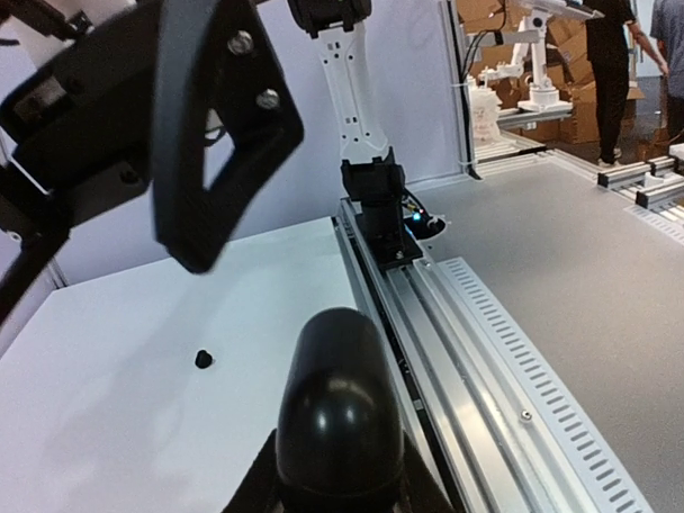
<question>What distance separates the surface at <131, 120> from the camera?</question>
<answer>Roughly 4.8 in from the viewpoint.</answer>
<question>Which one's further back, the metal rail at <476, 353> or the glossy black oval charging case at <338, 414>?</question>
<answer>The more distant is the metal rail.</answer>
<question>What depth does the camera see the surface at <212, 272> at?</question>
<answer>25.9 in, roughly.</answer>
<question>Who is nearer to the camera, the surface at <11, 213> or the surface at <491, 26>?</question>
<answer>Looks like the surface at <11, 213>.</answer>
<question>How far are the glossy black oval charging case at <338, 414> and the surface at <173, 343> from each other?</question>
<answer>It's about 19.7 in.</answer>
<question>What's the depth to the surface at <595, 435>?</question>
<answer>It's about 9.9 in away.</answer>
